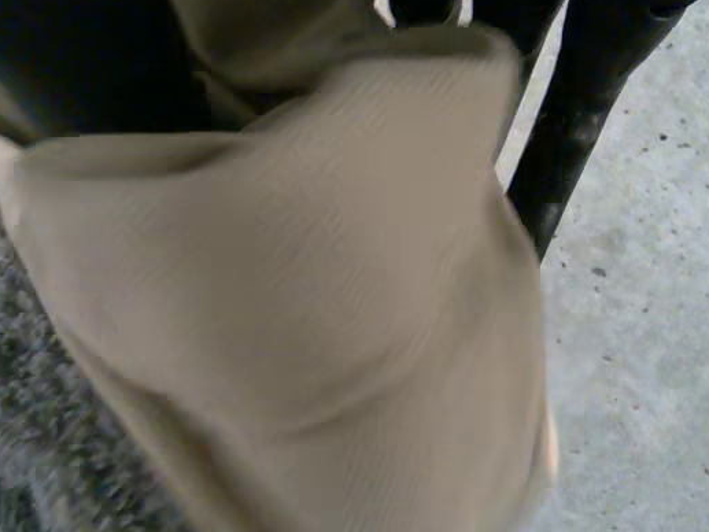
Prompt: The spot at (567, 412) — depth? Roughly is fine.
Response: About 0.50m.

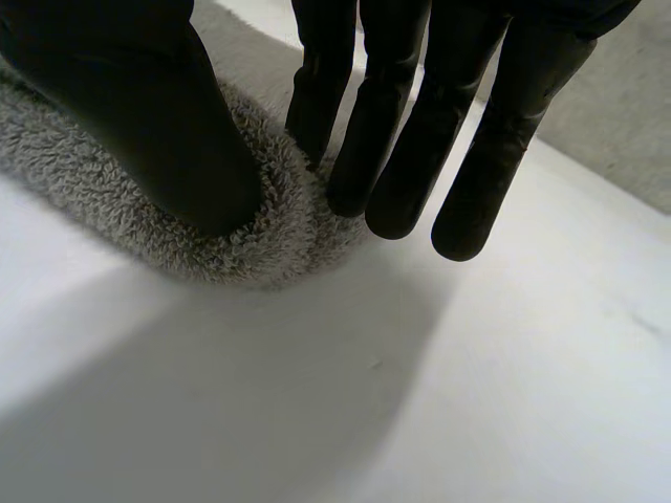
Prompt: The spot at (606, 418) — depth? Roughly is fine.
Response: About 0.16m.

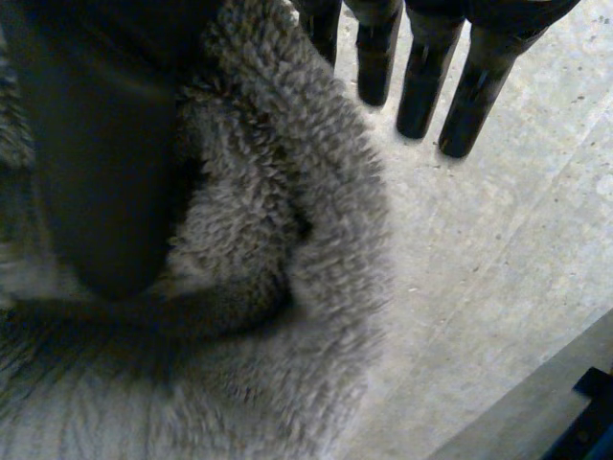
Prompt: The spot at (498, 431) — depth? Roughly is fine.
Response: About 1.01m.

